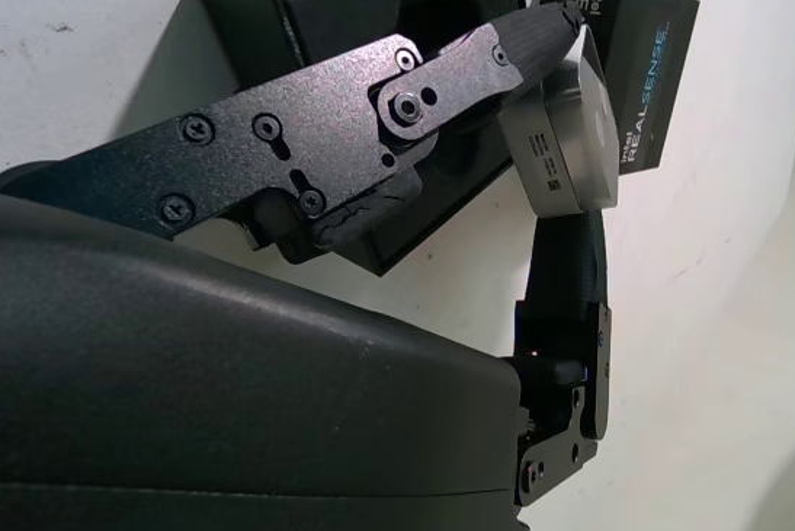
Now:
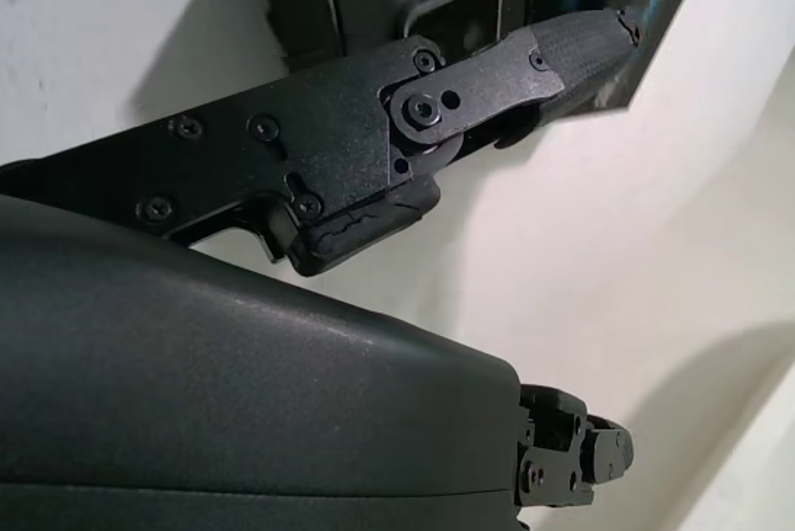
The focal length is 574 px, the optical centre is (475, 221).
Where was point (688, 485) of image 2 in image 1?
out of view
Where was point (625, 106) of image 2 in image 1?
[655, 164]
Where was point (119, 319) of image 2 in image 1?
on the gripper
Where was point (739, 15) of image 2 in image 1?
[746, 72]
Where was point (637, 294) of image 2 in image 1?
[712, 390]
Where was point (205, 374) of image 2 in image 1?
on the gripper
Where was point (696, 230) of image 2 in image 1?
[759, 309]
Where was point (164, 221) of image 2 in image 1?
on the gripper
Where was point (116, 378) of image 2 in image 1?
on the gripper
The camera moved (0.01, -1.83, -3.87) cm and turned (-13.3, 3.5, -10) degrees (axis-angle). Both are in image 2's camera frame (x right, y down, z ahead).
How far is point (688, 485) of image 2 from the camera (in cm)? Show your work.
In image 1: out of view, so can't triangulate
Depth by eye: about 78.5 cm
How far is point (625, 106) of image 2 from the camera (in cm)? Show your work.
In image 1: (655, 164)
Lens distortion: small
Corrected for the turn = (655, 164) rotated by (13.3, -3.5, 10) degrees = (643, 58)
Disparity in y = 58 - 106 = -48 px
Pixels from centre = 58 - 221 = -163 px
Depth = (focal length * move down - pixels from centre * move ahead) / disparity = (574 * (-1.83) - (-163) * (-3.87)) / (-48) = (-1050.42 - 630.81) / (-48) = -1681.23 / (-48) = 35.0 cm
